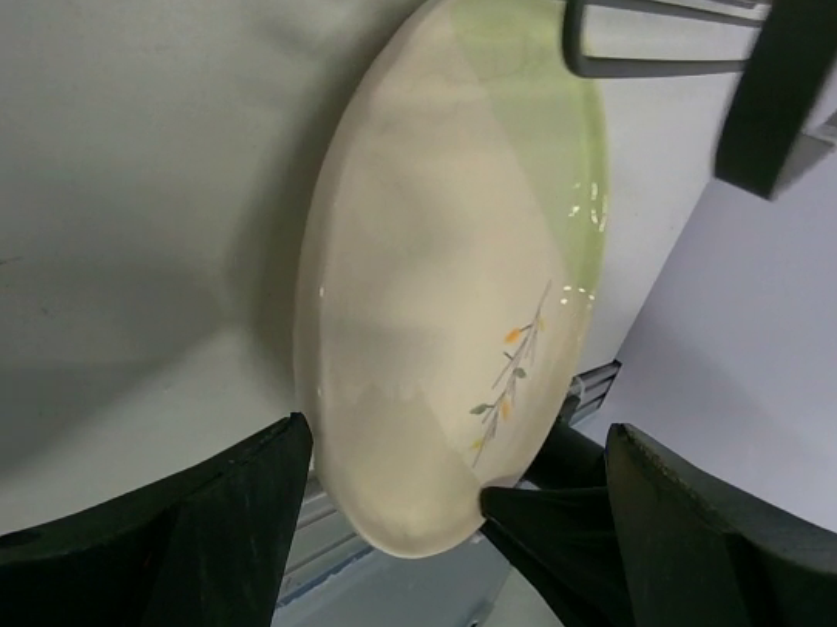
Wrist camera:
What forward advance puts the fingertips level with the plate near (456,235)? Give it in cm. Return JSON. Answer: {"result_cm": 9.9}
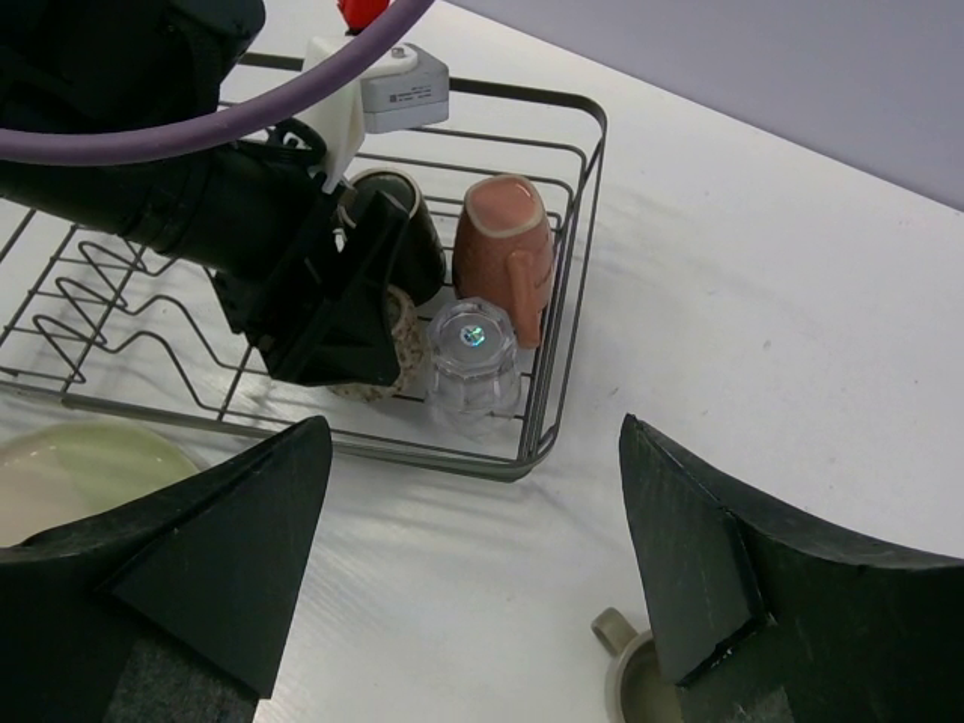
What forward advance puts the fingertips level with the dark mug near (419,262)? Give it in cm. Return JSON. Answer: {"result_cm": 20.6}
